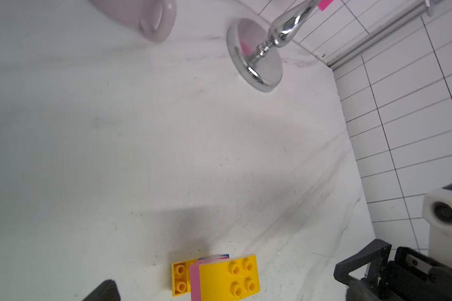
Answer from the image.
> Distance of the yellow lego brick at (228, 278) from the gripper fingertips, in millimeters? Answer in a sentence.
Distance from the claw tips to the yellow lego brick at (228, 278) is estimated at 108 mm.
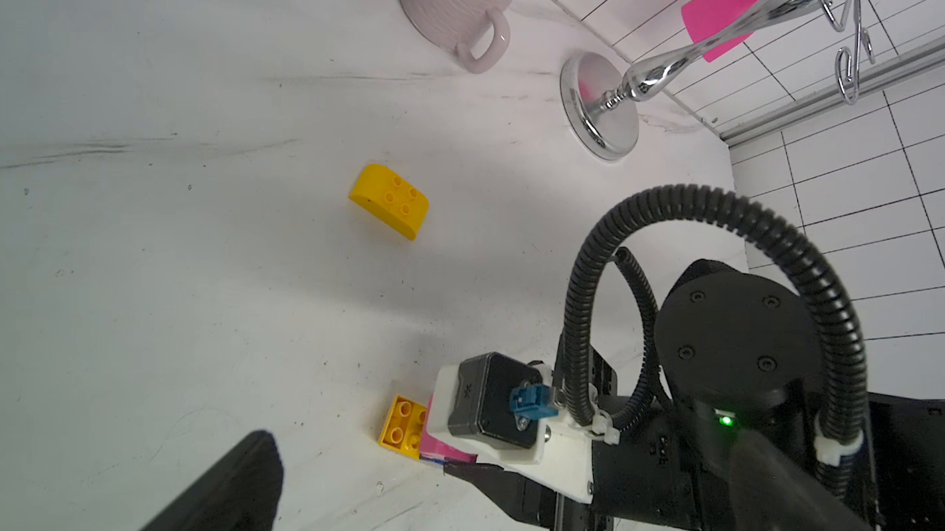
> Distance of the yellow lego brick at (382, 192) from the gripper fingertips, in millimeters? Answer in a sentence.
Distance from the claw tips to the yellow lego brick at (382, 192) is estimated at 284 mm.
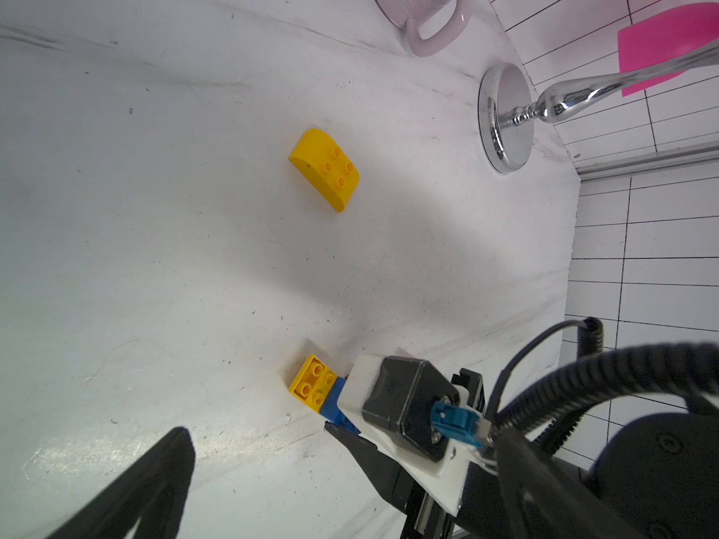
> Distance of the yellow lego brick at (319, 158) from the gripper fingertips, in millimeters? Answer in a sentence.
Distance from the claw tips to the yellow lego brick at (319, 158) is estimated at 204 mm.
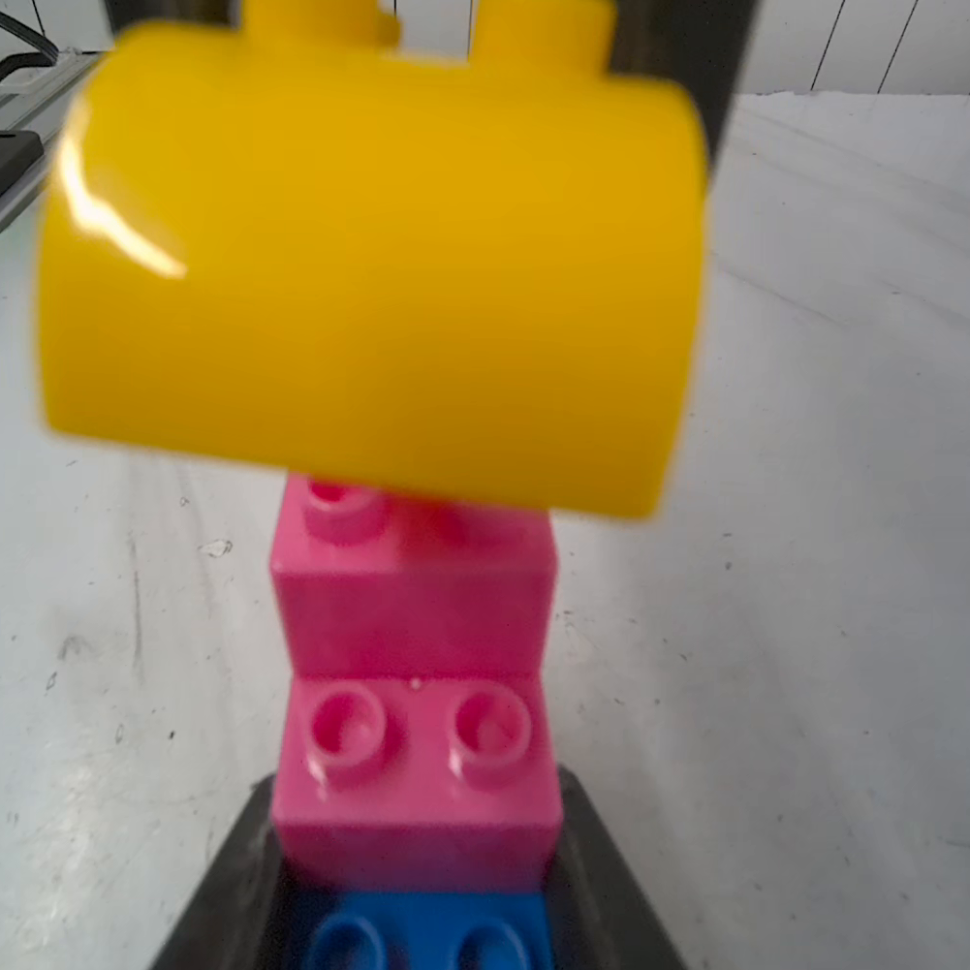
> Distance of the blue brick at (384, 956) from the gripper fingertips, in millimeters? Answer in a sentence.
Distance from the claw tips to the blue brick at (384, 956) is estimated at 27 mm.
